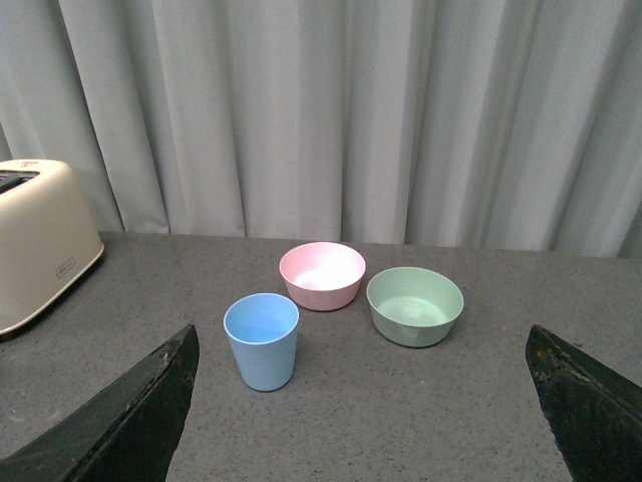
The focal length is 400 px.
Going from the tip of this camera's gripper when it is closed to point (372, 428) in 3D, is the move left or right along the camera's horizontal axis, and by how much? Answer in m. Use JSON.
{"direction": "right", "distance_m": 0.042}

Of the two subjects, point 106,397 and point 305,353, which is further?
point 305,353

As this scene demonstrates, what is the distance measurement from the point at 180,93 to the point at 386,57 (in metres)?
0.298

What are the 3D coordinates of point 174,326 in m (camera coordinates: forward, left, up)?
(0.518, 0.192, -0.105)

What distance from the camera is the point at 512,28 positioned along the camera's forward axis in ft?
1.754

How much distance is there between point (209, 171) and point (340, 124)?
0.738 ft

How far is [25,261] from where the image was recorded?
1.649 ft

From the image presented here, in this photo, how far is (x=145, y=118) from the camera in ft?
2.076

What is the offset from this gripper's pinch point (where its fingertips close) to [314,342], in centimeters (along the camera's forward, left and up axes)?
(39.2, 1.6, -9.7)

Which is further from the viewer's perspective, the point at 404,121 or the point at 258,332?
the point at 404,121

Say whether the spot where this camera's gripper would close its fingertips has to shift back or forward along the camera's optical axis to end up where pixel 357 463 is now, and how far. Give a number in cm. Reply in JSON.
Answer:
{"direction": "forward", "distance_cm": 25.7}

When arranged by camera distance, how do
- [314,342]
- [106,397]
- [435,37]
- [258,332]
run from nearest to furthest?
[106,397], [258,332], [314,342], [435,37]

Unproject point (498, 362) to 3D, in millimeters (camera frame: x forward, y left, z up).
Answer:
(463, -206, -135)

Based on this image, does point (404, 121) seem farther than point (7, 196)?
Yes

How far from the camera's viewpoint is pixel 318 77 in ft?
1.840

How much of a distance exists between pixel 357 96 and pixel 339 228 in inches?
8.81

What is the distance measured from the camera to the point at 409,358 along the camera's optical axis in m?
0.468

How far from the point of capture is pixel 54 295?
0.553 metres

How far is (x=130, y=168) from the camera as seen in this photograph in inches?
25.52

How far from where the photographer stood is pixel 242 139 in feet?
2.105

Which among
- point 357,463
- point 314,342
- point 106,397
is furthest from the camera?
point 314,342

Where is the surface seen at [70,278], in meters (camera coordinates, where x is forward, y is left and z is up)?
(0.580, 0.367, -0.048)

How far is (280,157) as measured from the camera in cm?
63.6

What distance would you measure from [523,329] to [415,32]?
0.412 m

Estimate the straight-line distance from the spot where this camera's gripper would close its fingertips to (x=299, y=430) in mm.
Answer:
329

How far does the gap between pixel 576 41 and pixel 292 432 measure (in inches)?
23.92

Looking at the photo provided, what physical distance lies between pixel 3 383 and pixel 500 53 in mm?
733
